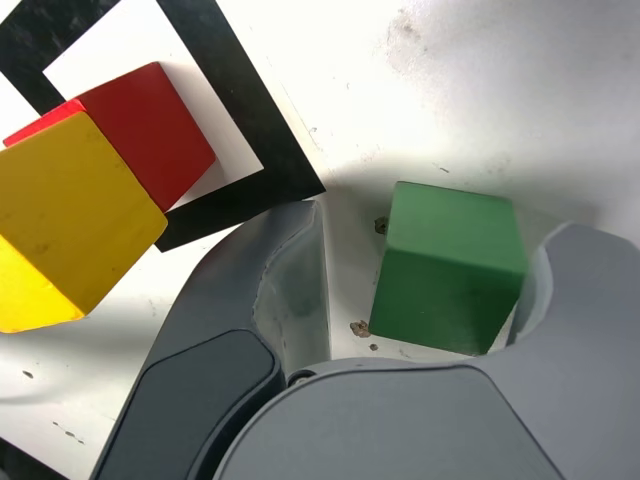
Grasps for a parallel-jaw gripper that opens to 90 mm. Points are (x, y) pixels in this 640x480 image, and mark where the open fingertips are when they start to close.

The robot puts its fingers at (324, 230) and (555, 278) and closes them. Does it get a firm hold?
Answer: Yes

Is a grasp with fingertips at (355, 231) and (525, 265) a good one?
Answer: Yes

